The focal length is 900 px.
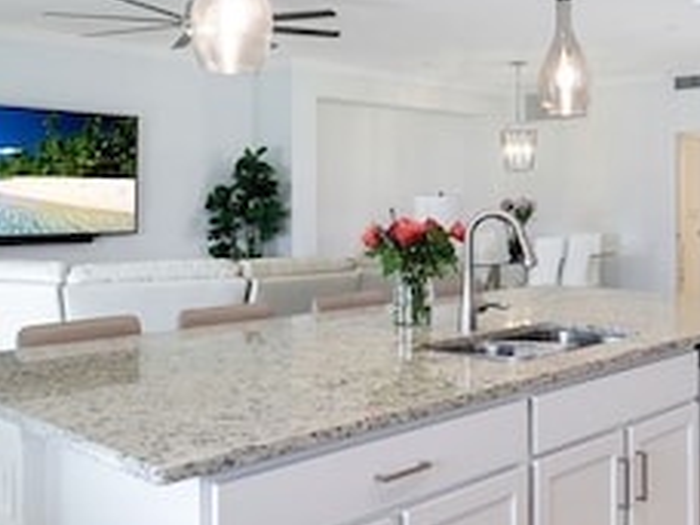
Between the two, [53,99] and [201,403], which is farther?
[53,99]

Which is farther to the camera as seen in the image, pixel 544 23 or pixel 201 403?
pixel 544 23

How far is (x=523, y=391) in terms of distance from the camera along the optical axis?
2061 millimetres

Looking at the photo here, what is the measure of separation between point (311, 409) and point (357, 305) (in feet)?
5.75

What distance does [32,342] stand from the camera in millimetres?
2730

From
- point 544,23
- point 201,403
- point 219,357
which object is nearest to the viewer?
point 201,403

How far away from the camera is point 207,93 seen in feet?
26.9

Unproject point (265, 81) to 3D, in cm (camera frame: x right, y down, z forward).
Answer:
(-78, -171, 843)

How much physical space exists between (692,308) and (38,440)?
8.00 ft

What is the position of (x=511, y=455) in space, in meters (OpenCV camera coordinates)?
(0.37, 0.43, 2.05)

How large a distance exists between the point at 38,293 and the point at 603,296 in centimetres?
240

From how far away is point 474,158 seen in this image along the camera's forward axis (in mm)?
10293

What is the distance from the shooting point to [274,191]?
26.6 ft

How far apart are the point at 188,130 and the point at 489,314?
554cm

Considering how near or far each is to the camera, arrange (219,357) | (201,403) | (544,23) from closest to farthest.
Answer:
1. (201,403)
2. (219,357)
3. (544,23)

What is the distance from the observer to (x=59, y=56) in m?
7.31

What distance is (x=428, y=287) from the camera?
2.84 meters

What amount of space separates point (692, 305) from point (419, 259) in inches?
52.6

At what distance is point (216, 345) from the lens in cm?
261

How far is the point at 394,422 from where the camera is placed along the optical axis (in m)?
1.75

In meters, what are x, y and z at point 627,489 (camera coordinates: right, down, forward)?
(0.76, 0.61, 2.44)

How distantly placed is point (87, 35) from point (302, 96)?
2084 millimetres
